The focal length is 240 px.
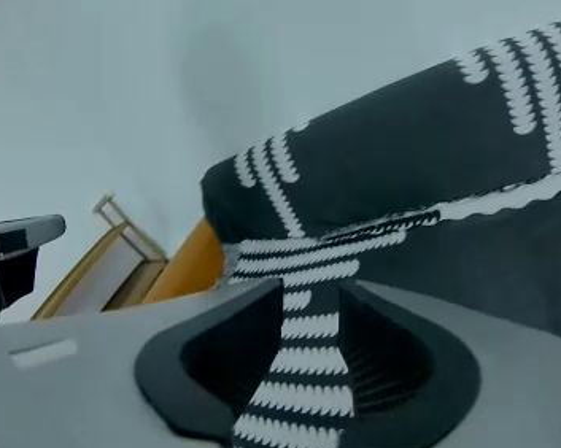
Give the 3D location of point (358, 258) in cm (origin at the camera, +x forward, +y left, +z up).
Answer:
(54.1, -17.6, -8.2)

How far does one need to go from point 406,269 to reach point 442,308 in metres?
0.426

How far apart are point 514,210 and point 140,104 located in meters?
1.064

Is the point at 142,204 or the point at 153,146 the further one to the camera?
the point at 142,204

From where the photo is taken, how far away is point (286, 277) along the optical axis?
630 mm

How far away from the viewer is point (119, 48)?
56.5cm

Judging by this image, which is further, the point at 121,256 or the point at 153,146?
the point at 121,256

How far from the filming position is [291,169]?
22.73 inches

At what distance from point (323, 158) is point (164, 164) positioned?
60.8 cm

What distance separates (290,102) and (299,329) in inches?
19.87

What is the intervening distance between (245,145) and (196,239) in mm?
324

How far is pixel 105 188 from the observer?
107.6cm

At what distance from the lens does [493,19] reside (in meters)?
0.244

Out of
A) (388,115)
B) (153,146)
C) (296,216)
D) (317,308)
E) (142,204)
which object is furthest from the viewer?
(142,204)

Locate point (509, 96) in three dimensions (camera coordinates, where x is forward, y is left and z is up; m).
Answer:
(0.286, -0.426, 0.217)

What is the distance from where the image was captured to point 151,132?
749 millimetres

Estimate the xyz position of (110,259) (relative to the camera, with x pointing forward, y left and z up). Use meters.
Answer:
(1.060, 0.802, -0.197)

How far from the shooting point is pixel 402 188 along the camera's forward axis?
482 millimetres

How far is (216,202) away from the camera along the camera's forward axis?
29.64 inches

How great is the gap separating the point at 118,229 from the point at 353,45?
98.2cm

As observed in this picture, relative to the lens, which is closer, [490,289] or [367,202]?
[490,289]

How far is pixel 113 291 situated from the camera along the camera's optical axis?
1056 mm

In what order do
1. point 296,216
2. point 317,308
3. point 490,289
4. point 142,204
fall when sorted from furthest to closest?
point 142,204 > point 296,216 > point 317,308 > point 490,289
